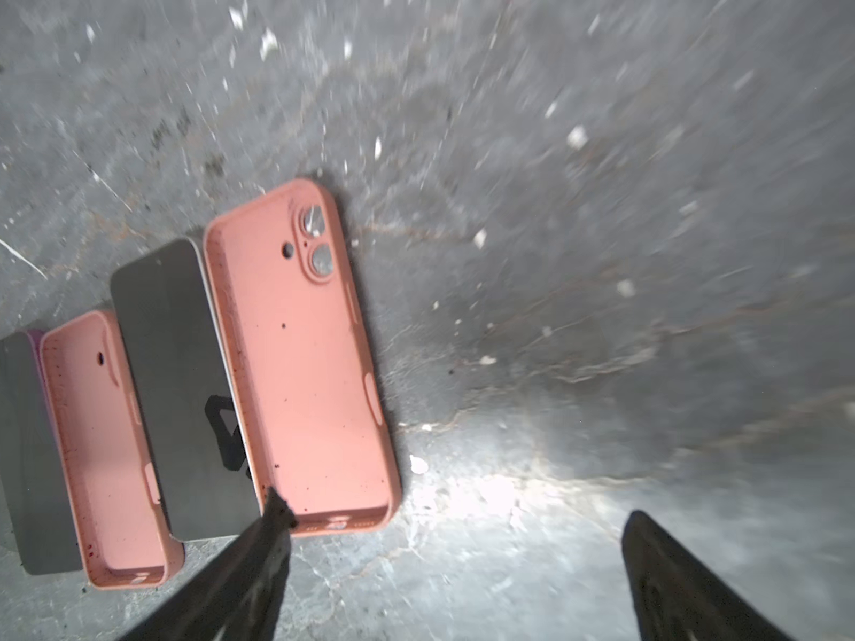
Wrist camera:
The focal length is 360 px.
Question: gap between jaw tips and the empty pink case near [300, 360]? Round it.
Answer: 0.12 metres from the fingertips.

